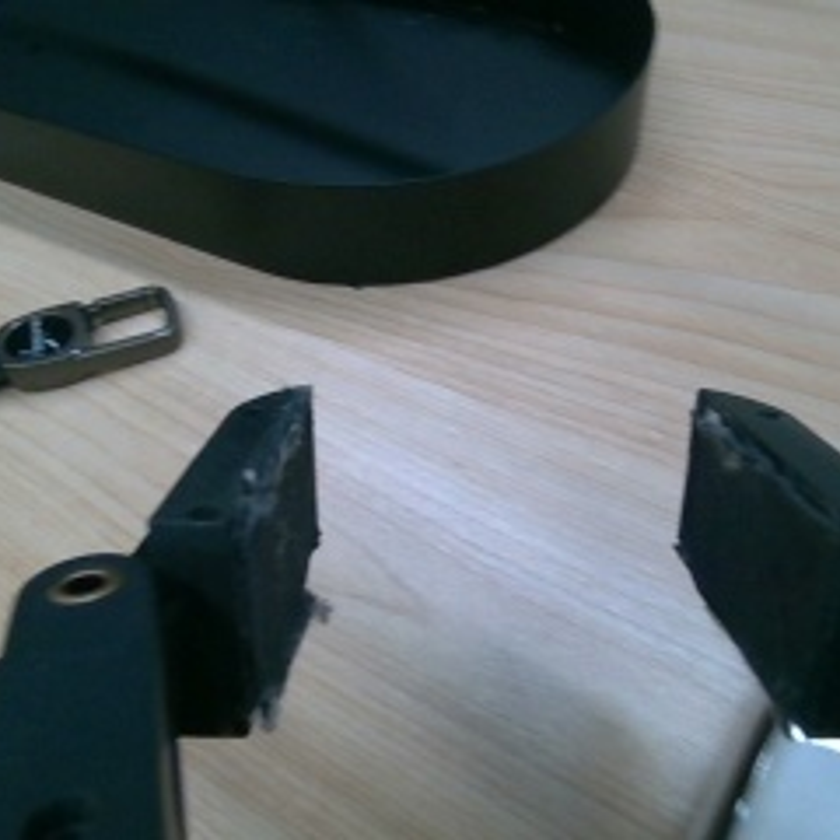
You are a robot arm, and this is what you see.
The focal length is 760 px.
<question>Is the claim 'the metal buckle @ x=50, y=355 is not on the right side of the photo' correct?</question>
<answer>Yes</answer>
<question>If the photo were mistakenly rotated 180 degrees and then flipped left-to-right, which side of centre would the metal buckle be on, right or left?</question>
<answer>Left</answer>
